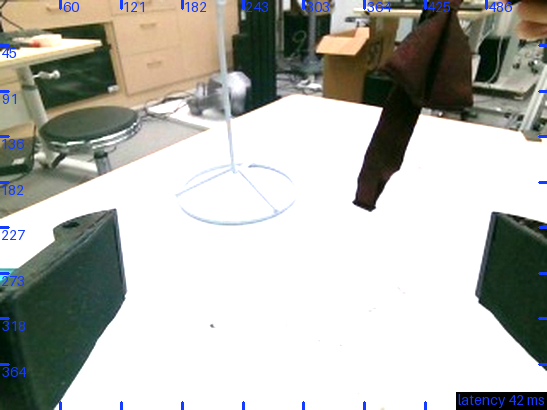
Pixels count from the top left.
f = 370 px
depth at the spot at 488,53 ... 2.75 m
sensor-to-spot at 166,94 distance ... 2.96 m
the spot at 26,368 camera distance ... 0.05 m
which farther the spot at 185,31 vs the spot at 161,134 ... The spot at 185,31
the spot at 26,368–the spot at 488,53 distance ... 3.34 m
